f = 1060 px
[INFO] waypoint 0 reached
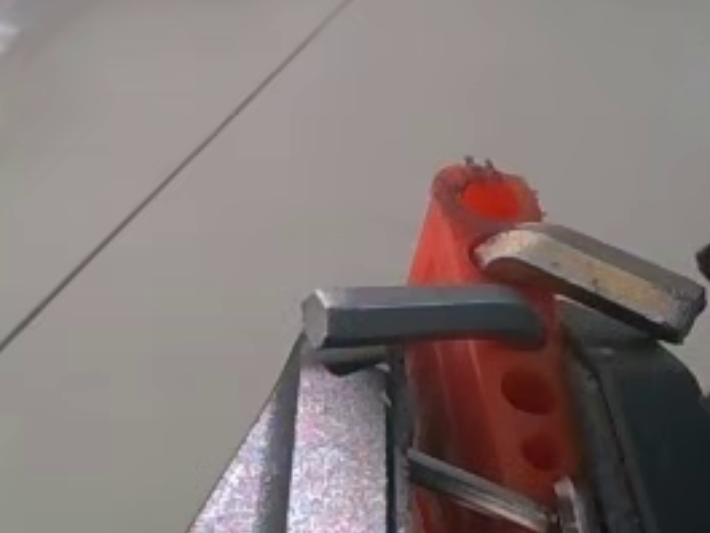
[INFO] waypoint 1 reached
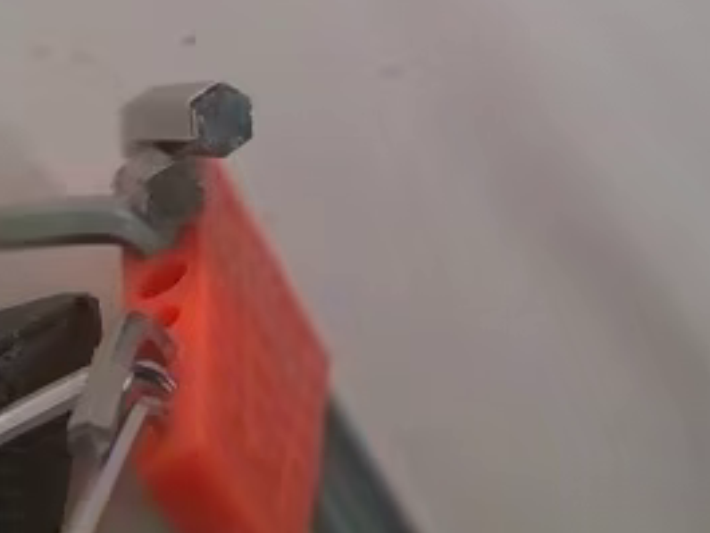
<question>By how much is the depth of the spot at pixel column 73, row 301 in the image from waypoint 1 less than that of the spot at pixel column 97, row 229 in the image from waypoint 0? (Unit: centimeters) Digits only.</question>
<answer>27.5</answer>
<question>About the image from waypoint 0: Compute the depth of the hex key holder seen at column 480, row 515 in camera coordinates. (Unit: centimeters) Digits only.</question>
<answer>8.0</answer>
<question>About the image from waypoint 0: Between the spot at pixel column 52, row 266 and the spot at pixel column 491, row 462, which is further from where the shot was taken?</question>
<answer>spot at pixel column 52, row 266</answer>
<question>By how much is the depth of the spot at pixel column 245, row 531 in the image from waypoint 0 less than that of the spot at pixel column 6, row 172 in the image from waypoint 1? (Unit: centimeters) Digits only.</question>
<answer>3.7</answer>
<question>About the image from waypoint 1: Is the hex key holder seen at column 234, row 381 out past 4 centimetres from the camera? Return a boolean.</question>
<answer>True</answer>
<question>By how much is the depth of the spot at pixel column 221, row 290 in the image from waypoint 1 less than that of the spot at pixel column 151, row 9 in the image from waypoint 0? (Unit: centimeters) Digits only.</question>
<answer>42.6</answer>
